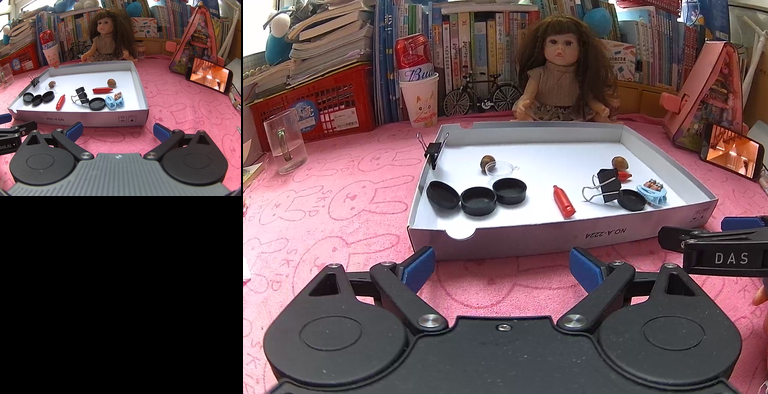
I'd like to know which is nearer the camera: the shallow white box at (96,119) or the phone at (208,75).
1) the phone 2) the shallow white box
2)
Which is at a greater distance from the camera, point (144,113) or the black binder clip at (82,96)?
1) point (144,113) 2) the black binder clip at (82,96)
2)
In terms of depth, which comes first from the camera: point (119,68) or point (121,114)?
1) point (119,68) 2) point (121,114)
2)
Estimate the camera's range to point (163,36).
1) 130 centimeters 2) 45 centimeters 3) 76 centimeters
2)
Please tell me the depth of point (89,98) as seen from the camera.
1) 39 centimeters 2) 24 centimeters
2)
Depth of point (43,128) from the viewer?
1) 2 centimeters 2) 8 centimeters 3) 4 centimeters 4) 17 centimeters
4)
Is the separation between point (94,8) and the camera under 20 centimeters?
1) No 2) Yes
1)
If I drew a straight line from the shallow white box at (96,119) to the phone at (208,75), how long would it be?
1) 33 centimeters 2) 16 centimeters
1)
